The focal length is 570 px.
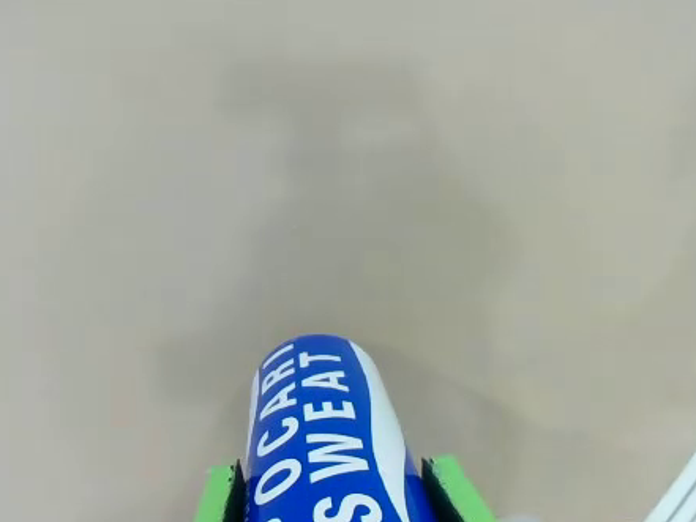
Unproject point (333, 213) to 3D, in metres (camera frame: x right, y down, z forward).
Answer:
(-0.006, -0.020, 0.237)

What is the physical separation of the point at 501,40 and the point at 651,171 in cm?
9.5

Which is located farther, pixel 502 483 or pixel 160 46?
pixel 502 483

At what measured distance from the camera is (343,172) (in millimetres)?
236

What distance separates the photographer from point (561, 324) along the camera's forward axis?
253 mm

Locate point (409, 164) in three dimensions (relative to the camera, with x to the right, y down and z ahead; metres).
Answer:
(0.026, -0.040, 0.238)

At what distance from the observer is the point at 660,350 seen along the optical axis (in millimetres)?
260

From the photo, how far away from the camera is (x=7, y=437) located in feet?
0.771

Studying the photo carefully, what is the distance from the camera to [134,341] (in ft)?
0.774

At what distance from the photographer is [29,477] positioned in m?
0.238

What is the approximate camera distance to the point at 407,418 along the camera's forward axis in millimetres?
251

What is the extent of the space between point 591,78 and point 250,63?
15.2 centimetres

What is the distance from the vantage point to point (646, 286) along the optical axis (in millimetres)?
255

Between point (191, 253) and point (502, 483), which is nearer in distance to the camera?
point (191, 253)

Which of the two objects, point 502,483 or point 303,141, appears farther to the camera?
point 502,483

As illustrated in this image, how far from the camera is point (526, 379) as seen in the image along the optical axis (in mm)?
254

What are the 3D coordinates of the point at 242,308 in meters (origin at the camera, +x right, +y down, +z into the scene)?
(-0.045, 0.020, 0.239)

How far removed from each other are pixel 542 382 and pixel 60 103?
0.824ft

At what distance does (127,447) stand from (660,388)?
0.267 metres

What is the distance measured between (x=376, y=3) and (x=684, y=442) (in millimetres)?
272

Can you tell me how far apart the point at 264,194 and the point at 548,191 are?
0.124 meters
